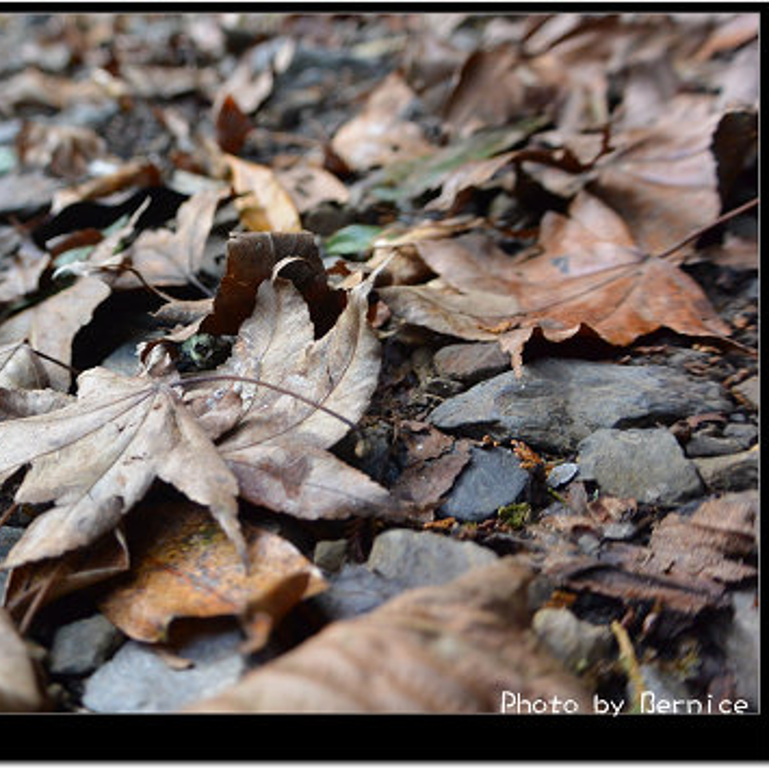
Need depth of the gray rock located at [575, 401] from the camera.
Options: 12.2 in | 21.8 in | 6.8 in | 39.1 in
12.2 in
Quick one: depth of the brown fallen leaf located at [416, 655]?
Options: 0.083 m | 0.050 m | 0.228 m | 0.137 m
0.228 m
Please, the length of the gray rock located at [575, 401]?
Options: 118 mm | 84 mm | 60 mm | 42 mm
84 mm
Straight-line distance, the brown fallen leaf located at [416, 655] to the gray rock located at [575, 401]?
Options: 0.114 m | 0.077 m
0.114 m
